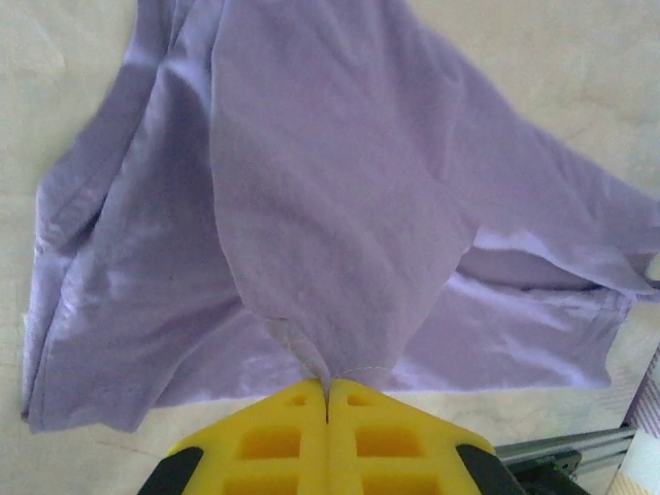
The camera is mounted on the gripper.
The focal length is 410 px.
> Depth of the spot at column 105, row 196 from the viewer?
approx. 0.183 m
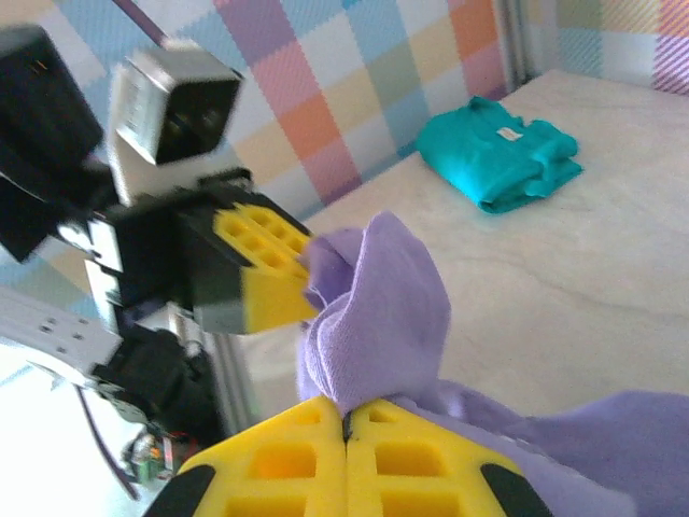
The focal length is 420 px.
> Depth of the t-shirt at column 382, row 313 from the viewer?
approx. 0.101 m
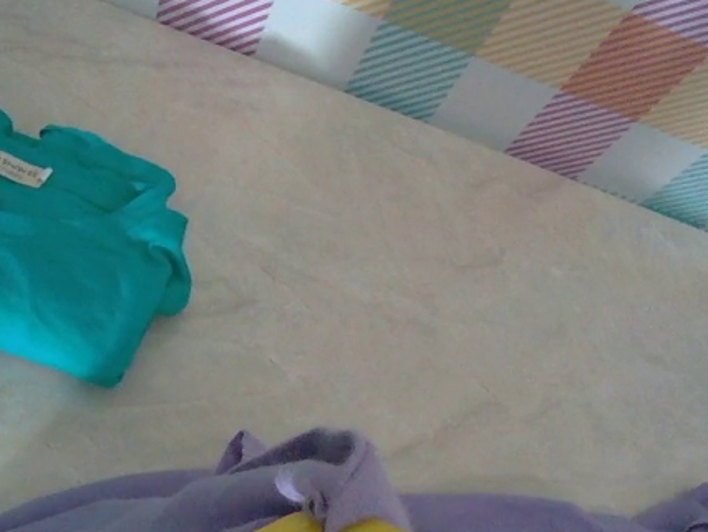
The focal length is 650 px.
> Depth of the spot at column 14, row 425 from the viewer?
approx. 0.357 m
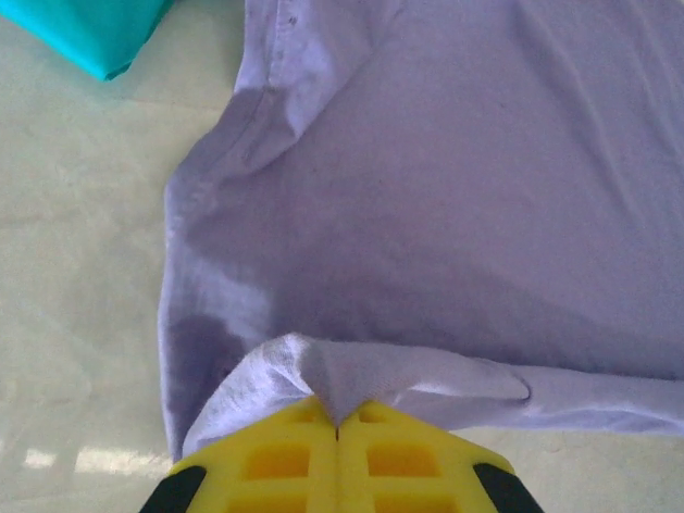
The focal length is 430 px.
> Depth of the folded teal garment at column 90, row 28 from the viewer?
approx. 0.161 m
